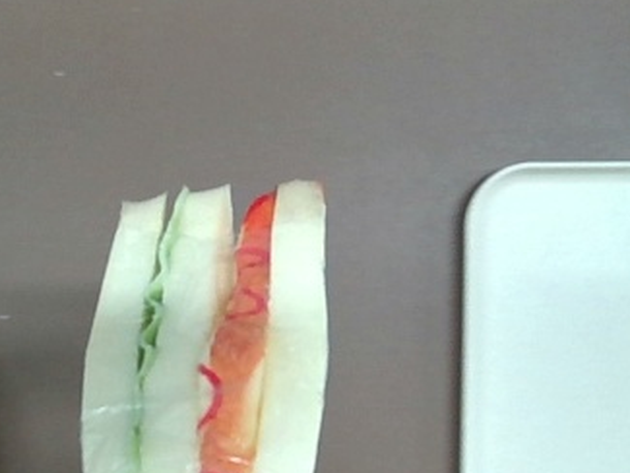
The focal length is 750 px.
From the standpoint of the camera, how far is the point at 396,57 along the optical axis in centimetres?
43.1

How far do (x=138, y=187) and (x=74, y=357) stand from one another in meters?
0.10

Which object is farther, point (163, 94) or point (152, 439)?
point (163, 94)

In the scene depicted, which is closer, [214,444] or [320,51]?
[214,444]

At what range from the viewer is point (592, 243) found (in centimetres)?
42.8

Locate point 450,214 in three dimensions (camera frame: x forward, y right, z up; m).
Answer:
(0.428, 0.074, 0.011)

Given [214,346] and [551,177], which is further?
[551,177]

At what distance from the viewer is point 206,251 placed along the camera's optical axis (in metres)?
0.17

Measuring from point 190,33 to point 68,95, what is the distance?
0.252ft

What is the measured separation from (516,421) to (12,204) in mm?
310

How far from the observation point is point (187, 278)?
0.16 metres

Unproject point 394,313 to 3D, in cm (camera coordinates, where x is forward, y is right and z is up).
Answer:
(42.5, 4.4, -4.4)

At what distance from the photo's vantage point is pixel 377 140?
0.43 metres

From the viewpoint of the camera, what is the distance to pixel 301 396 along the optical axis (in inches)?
5.56

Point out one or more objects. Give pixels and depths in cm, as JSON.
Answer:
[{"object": "sandwich", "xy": [204, 411], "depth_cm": 13.5}]

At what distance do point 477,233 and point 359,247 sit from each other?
65mm

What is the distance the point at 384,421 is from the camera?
42.3 cm

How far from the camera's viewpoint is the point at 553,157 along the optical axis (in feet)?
1.42
